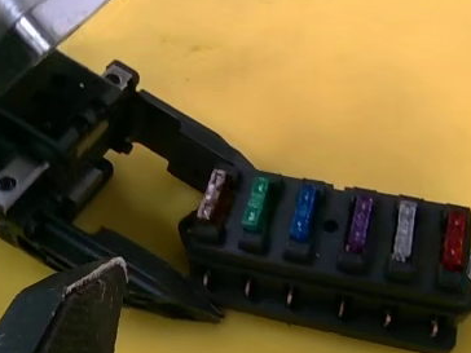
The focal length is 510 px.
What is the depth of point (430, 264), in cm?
16.8
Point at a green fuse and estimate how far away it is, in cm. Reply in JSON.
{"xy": [255, 215], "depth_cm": 17.5}
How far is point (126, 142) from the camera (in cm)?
21.5
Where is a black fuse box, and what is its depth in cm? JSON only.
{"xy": [355, 263], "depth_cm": 16.5}
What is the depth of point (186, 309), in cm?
17.7
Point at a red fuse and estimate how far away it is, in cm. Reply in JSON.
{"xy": [453, 257], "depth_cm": 16.5}
